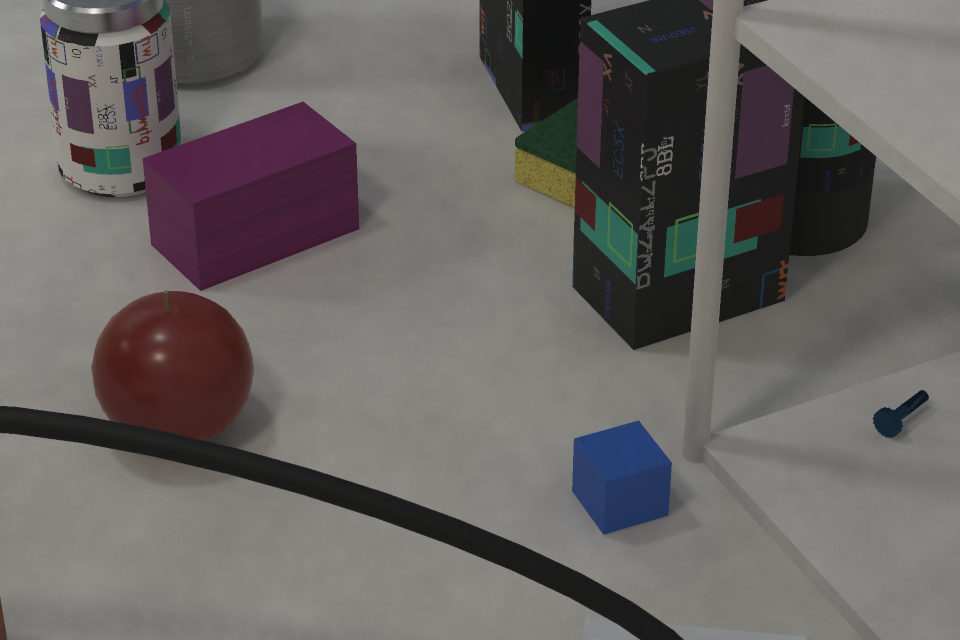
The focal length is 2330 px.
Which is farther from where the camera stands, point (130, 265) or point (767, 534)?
point (130, 265)

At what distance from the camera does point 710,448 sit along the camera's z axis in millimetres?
1100

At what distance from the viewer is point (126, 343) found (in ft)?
3.531

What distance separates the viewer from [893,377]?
1.144m

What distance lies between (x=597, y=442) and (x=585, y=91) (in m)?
0.185

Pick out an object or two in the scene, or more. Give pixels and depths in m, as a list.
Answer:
- block (251, 194): 1.207 m
- bolt (893, 418): 1.098 m

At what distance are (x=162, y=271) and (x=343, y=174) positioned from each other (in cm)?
10.9

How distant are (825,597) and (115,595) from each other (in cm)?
31.4

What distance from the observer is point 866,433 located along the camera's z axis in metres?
1.109

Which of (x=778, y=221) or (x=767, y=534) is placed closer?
(x=767, y=534)

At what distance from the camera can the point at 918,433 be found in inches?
43.66

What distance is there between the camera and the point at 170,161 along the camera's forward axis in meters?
1.218

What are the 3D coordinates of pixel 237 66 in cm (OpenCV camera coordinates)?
(-14.4, -15.1, 138.6)

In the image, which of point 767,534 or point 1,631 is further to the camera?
point 767,534

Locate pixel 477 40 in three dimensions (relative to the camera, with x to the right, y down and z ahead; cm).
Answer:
(-0.2, -17.2, 143.2)

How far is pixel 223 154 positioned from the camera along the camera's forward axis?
4.014ft

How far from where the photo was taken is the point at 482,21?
1393 millimetres

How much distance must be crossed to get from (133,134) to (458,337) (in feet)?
0.727
